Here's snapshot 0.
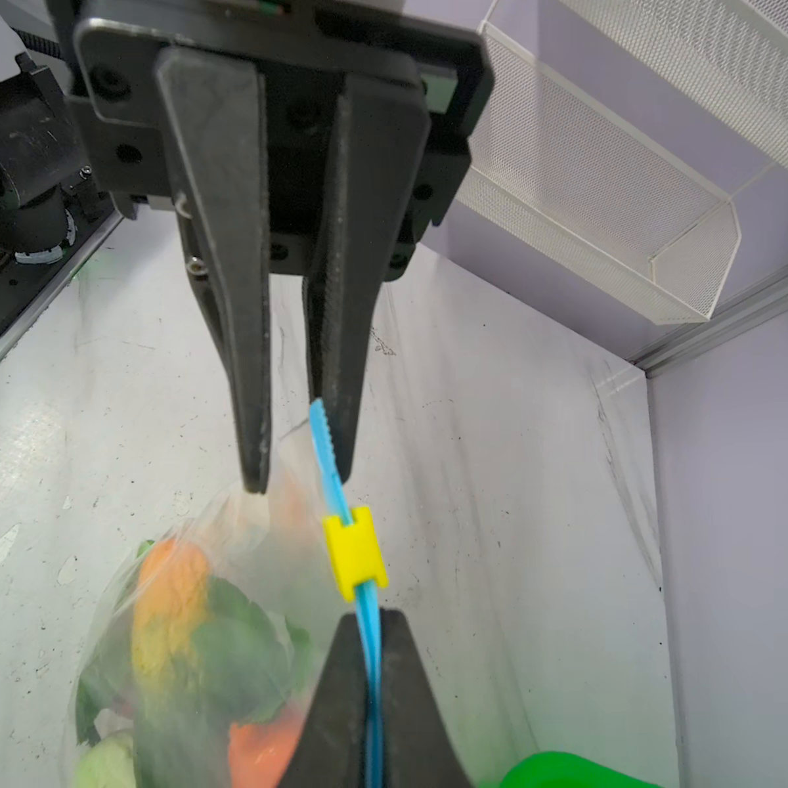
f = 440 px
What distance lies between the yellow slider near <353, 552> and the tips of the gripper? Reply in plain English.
1 inch away.
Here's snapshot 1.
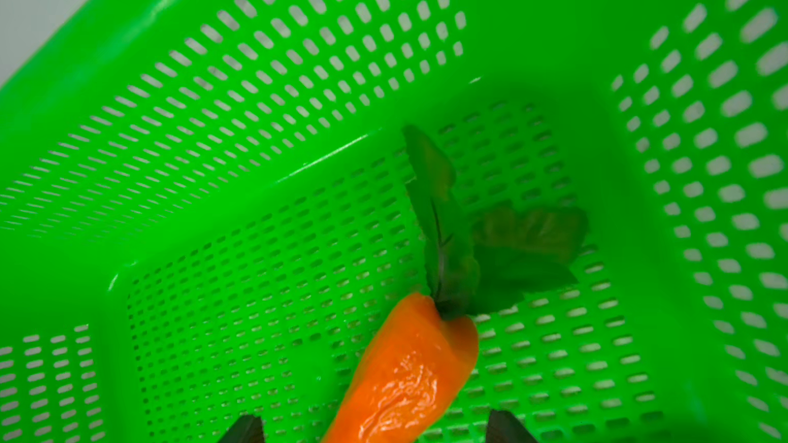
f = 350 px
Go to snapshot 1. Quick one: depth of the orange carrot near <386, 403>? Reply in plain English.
Somewhere near 5 inches.
